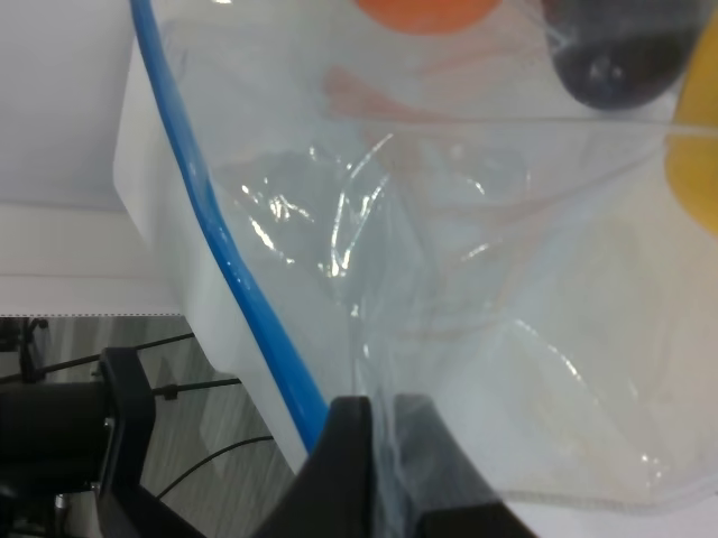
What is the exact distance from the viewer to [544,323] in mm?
298

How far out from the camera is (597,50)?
287mm

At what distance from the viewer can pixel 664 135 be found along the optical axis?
269mm

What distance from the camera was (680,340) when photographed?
9.91 inches

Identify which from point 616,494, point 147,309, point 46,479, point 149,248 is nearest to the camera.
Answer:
point 46,479

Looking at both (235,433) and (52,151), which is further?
(235,433)

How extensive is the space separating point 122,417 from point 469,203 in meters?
0.25

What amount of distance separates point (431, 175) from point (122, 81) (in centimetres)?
68.2

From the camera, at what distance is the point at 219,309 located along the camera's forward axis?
1.937ft

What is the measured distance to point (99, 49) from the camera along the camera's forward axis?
86.7 centimetres

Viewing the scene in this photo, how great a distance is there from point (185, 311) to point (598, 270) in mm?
468

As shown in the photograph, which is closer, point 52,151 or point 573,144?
point 573,144

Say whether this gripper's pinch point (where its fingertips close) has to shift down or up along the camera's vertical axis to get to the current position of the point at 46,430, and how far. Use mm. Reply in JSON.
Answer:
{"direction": "down", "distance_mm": 106}

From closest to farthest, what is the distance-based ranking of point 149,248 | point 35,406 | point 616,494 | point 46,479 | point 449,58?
1. point 46,479
2. point 616,494
3. point 449,58
4. point 35,406
5. point 149,248

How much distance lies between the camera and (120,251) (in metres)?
1.66

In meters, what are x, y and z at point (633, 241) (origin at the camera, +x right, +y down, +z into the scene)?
(0.110, -0.013, 0.272)

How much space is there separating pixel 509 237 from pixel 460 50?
108 mm

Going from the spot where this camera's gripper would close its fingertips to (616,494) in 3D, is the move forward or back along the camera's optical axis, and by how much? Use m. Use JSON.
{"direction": "forward", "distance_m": 0.137}

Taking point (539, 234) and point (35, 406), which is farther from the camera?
point (35, 406)

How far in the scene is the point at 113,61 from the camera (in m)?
0.88

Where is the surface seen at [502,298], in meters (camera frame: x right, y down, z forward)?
(0.068, 0.012, 0.316)

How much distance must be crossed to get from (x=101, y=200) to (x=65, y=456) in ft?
3.28

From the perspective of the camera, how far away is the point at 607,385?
0.892ft

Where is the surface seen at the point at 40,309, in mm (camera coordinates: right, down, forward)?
(-761, 87, 1643)

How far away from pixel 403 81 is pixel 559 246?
14.7 centimetres

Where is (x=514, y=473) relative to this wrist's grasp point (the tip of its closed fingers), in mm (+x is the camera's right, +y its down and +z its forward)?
(64, 56, 175)

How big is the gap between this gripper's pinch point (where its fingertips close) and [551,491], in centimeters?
18.7
